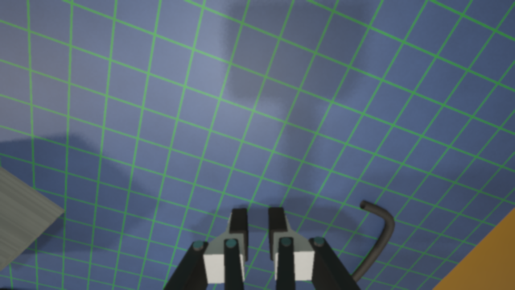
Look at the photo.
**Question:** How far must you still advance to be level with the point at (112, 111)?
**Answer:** 0.2 inches.

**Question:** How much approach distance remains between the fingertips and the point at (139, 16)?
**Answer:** 0.2 inches.

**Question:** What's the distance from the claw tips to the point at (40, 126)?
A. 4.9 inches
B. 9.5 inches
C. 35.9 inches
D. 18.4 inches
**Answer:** A.

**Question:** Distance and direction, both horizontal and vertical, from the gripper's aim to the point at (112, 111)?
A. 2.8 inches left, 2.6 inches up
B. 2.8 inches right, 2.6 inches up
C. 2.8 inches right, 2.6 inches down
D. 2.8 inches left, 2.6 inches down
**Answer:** A.

